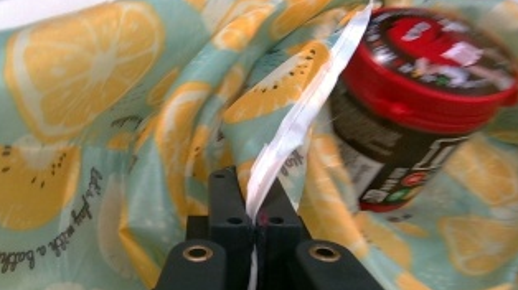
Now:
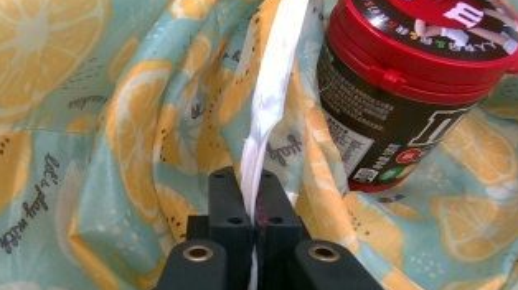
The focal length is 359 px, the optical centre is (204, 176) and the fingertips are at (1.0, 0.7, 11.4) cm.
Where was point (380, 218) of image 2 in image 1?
[389, 235]
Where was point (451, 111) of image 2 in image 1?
[453, 139]
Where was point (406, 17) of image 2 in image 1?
[408, 57]
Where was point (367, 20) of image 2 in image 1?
[374, 59]
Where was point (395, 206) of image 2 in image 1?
[403, 225]
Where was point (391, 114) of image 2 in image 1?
[398, 141]
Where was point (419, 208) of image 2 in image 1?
[426, 227]
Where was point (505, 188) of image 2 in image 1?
[508, 209]
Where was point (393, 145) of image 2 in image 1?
[400, 169]
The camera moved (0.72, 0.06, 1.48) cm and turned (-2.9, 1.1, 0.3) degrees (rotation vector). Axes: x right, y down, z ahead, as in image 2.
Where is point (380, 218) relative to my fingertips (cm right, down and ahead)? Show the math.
In image 1: (389, 235)
Lens distortion: small
Without the rotation = (389, 235) rotated by (2.9, -1.1, -0.3) degrees = (379, 215)
Shift in y = 215 - 218 = -3 px, too small to triangulate
Depth ≈ 14.2 cm
Right of the camera = (x - centre x) · depth / focal length = (380 - 204) · 14.2 / 359 = 7.0 cm
Down from the camera = (y - centre y) · depth / focal length = (218 - 176) · 14.2 / 359 = 1.7 cm
From the fingertips = (right, down, depth) - fingertips = (7.0, 1.7, 14.2) - (1.0, 0.7, 11.4) = (6.0, 1.0, 2.8) cm
Would the fingertips close on that exact spot? no
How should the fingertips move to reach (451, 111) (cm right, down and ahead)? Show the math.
In image 1: (453, 139)
Lens distortion: small
Without the rotation = (453, 139) rotated by (2.9, -1.1, -0.3) degrees = (444, 120)
Shift in y = 120 - 111 = 9 px, too small to triangulate
Depth ≈ 12.7 cm
Right of the camera = (x - centre x) · depth / focal length = (451 - 204) · 12.7 / 359 = 8.7 cm
Down from the camera = (y - centre y) · depth / focal length = (111 - 176) · 12.7 / 359 = -2.3 cm
From the fingertips = (right, down, depth) - fingertips = (8.7, -2.3, 12.7) - (1.0, 0.7, 11.4) = (7.7, -3.0, 1.3) cm
Would the fingertips close on that exact spot? no
